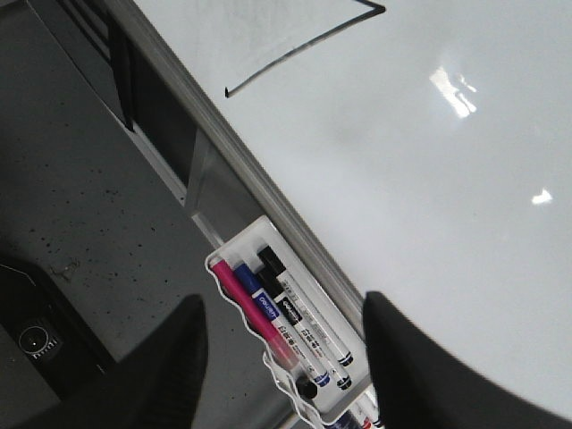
<question>To aim straight at the marker at column 315, row 368, how far up or down in the gripper's own frame should the gripper travel? Tell me briefly.</question>
<answer>Just 22.9 cm down.</answer>
<question>what's the side-to-side gap from the fingers to the marker at column 315, row 368
Tell me briefly.</question>
<answer>Best guess: 2.8 cm right.</answer>
<question>How far does the hand have to reach forward to get level with the marker at column 315, row 368? Tell me briefly.</question>
<answer>Estimated 24.6 cm.</answer>
